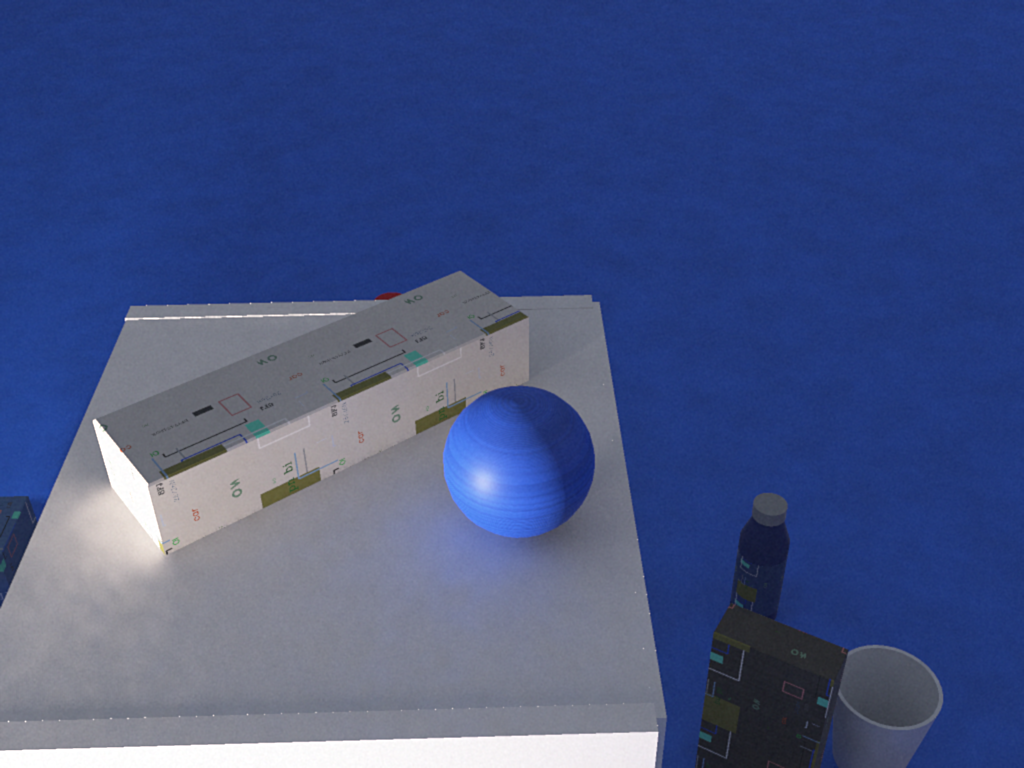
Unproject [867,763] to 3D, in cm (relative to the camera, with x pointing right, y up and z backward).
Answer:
(28.8, -30.7, -93.8)

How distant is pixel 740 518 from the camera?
1219mm

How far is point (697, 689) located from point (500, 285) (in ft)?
2.345

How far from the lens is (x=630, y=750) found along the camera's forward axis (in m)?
0.375

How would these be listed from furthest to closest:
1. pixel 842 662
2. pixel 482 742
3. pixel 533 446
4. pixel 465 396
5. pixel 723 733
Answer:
1. pixel 723 733
2. pixel 842 662
3. pixel 465 396
4. pixel 533 446
5. pixel 482 742

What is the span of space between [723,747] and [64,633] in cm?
65.9

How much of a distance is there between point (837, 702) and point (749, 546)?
0.166 metres

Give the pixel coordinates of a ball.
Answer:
[519, 461]

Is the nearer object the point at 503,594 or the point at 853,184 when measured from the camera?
the point at 503,594

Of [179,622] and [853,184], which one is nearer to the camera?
[179,622]

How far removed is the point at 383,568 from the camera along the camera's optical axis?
0.430 metres

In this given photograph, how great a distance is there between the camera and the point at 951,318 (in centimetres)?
151.9

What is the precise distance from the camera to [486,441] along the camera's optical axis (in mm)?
410

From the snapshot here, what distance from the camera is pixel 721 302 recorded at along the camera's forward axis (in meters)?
1.557

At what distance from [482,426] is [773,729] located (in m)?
0.584

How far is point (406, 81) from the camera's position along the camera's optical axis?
2.187m

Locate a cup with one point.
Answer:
(884,700)

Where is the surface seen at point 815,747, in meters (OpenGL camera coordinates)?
(0.231, -0.276, -0.881)

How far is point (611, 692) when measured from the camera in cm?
38.3
